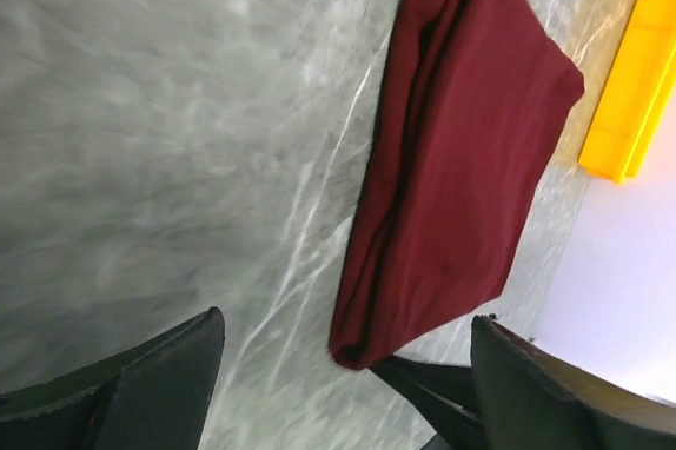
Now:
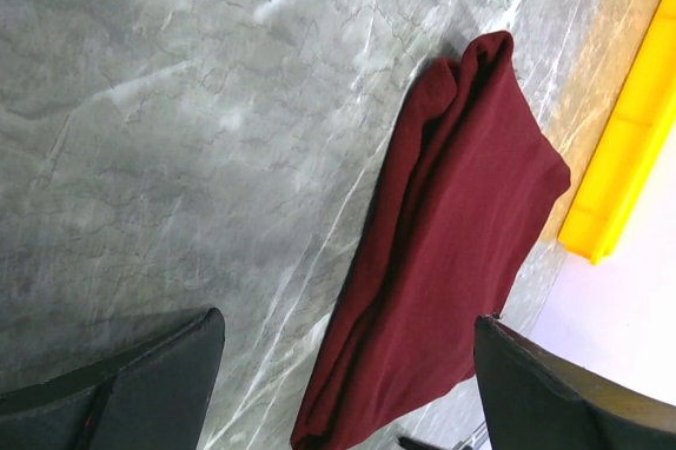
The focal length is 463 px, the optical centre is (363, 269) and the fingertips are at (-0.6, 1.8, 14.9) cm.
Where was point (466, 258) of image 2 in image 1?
[480, 165]
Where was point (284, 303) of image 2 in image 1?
[306, 201]
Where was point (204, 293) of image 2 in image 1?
[231, 182]
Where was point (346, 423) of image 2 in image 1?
[378, 334]
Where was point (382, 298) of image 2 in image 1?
[396, 210]
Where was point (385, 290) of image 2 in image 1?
[398, 202]
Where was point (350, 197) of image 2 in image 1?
[359, 94]
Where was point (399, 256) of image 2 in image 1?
[409, 165]
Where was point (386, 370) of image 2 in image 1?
[409, 282]
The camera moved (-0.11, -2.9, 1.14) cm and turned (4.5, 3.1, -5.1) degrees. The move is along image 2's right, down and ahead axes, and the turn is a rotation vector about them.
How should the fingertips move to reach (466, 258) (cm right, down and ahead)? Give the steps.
Same point in image 1: (480, 165)
Lens distortion: small
With the camera's turn undone = (480, 165) rotated by (-4.5, -3.1, 5.1) degrees = (459, 213)
Shift in y = 213 - 258 = -45 px
Pixels from centre = 213 - 269 = -56 px
Depth = (focal length · move down - pixels from centre · move ahead) / shift = (463 · (-2.9) - (-56) · 1.14) / (-45) = (-1342.7 - (-63.84)) / (-45) = -1278.86 / (-45) = 28.4 cm
Right of the camera = (x - centre x) · depth / focal length = (466 - 363) · 28.4 / 463 = 6.3 cm
Down from the camera = (y - centre y) · depth / focal length = (258 - 269) · 28.4 / 463 = -0.7 cm
From the fingertips = (right, down, depth) - fingertips = (6.3, -0.7, 28.4) - (-0.6, 1.8, 14.9) = (6.9, -2.5, 13.5) cm
Would closing now pinch that exact spot? no
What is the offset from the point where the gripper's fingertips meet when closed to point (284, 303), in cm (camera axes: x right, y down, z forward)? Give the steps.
Same point in image 1: (306, 201)
Lens distortion: small
With the camera's turn undone = (306, 201) rotated by (-4.5, -3.1, 5.1) degrees = (286, 231)
Shift in y = 231 - 303 = -72 px
Pixels from centre = 231 - 269 = -38 px
Depth = (focal length · move down - pixels from centre · move ahead) / shift = (463 · (-2.9) - (-38) · 1.14) / (-72) = (-1342.7 - (-43.32)) / (-72) = -1299.38 / (-72) = 18.0 cm
Right of the camera = (x - centre x) · depth / focal length = (284 - 363) · 18.0 / 463 = -3.1 cm
Down from the camera = (y - centre y) · depth / focal length = (303 - 269) · 18.0 / 463 = 1.3 cm
From the fingertips = (right, down, depth) - fingertips = (-3.1, 1.3, 18.0) - (-0.6, 1.8, 14.9) = (-2.5, -0.5, 3.1) cm
Would closing now pinch that exact spot? no
